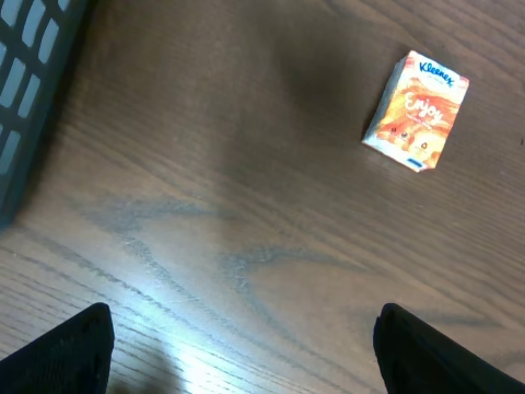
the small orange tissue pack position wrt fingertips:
right: 118 mm, up: 8 mm and forward: 174 mm
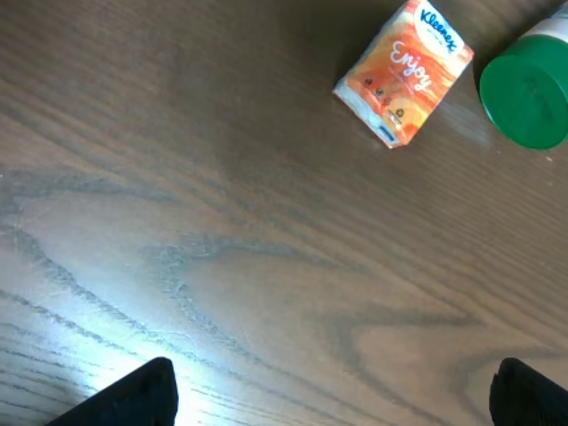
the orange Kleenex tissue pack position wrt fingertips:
right: 36 mm, up: 40 mm and forward: 178 mm
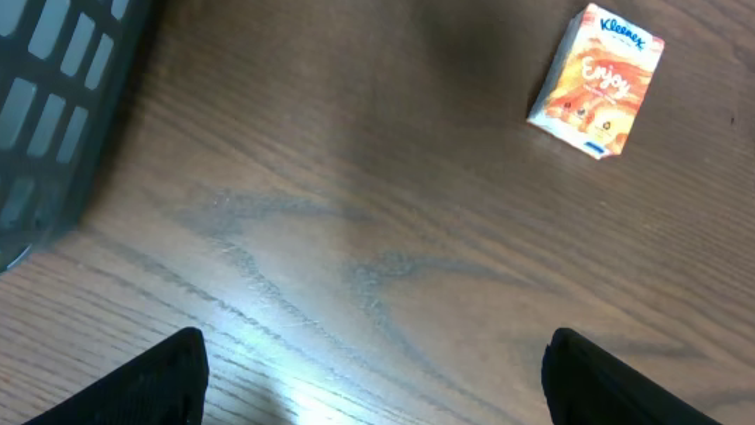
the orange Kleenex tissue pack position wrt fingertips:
right: 119 mm, up: 8 mm and forward: 176 mm
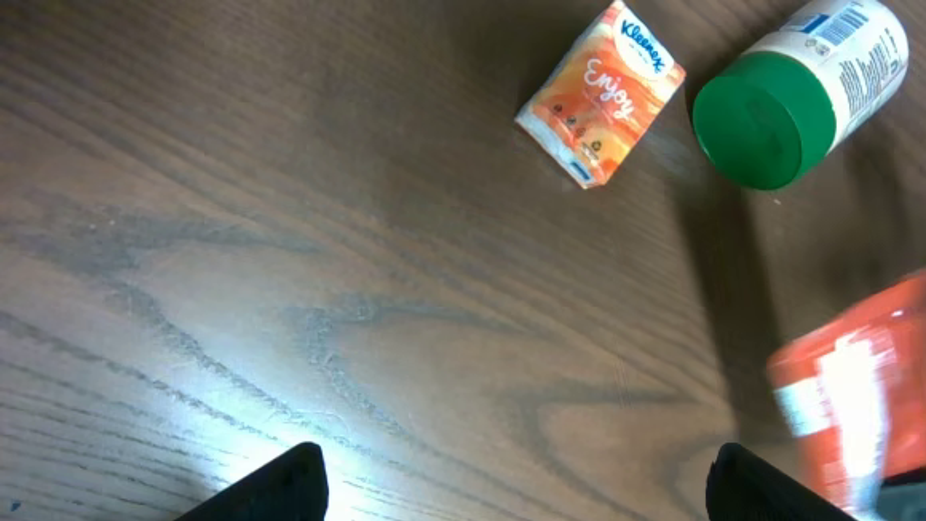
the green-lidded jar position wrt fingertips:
right: 139 mm, up: 58 mm and forward: 182 mm
